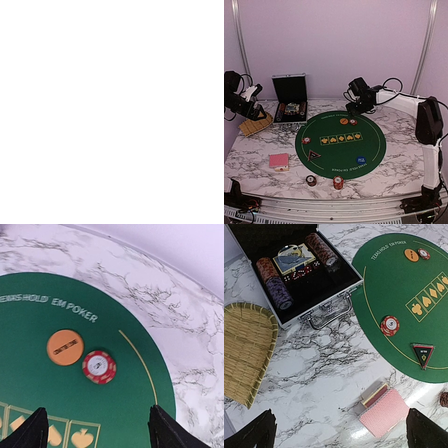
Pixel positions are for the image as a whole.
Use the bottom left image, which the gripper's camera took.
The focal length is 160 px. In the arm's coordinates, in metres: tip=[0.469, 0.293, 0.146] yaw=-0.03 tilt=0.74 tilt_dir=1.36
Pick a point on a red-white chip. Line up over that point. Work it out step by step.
Red-white chip: at (99, 367)
Spot straight below the gripper: (84, 396)
Gap right in the image: about 0.020 m
Gap up in the image: about 0.040 m
Image right, in the arm's axes = (cos(yaw), sin(yaw)) = (cos(-0.03), sin(-0.03)) = (1.000, -0.030)
Image up, in the arm's axes = (-sin(yaw), cos(yaw)) = (0.030, 1.000)
Move = gap right * image right + gap up * image up = 0.020 * (1.000, -0.030) + 0.040 * (0.030, 1.000) = (0.021, 0.039) m
New position = tip + move = (0.469, 0.293) + (0.021, 0.039) = (0.490, 0.332) m
Distance to move = sqrt(0.021^2 + 0.039^2) = 0.044 m
Lined up before moving (within 0.02 m)? 0.044 >= 0.02, so no
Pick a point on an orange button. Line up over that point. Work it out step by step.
Orange button: at (65, 347)
Spot straight below the gripper: (84, 396)
Gap right in the image: about -0.027 m
Gap up in the image: about 0.066 m
Image right, in the arm's axes = (cos(yaw), sin(yaw)) = (cos(-0.03), sin(-0.03)) = (1.000, -0.030)
Image up, in the arm's axes = (-sin(yaw), cos(yaw)) = (0.030, 1.000)
Move = gap right * image right + gap up * image up = -0.027 * (1.000, -0.030) + 0.066 * (0.030, 1.000) = (-0.025, 0.067) m
New position = tip + move = (0.469, 0.293) + (-0.025, 0.067) = (0.444, 0.360) m
Distance to move = sqrt((-0.025)^2 + 0.067^2) = 0.072 m
Lined up before moving (within 0.02 m)? 0.072 >= 0.02, so no
